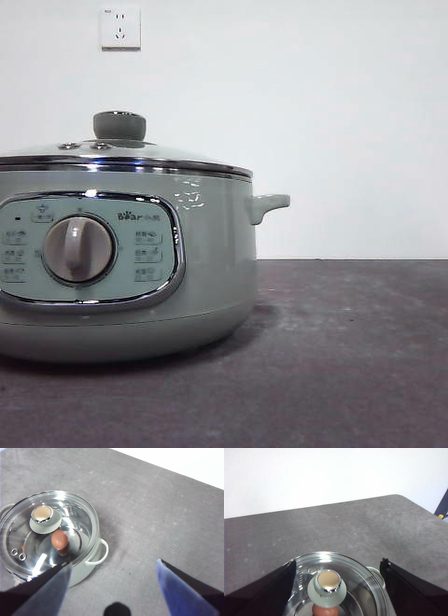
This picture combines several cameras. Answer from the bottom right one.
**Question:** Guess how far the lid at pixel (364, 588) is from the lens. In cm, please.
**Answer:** 36.2 cm

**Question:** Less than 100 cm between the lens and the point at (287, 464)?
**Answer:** yes

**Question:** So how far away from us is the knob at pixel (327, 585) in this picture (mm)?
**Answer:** 259 mm

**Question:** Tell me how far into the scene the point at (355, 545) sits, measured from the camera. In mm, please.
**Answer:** 625 mm

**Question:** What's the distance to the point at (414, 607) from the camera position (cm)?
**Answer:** 8.5 cm

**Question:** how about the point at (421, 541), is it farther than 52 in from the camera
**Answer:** no

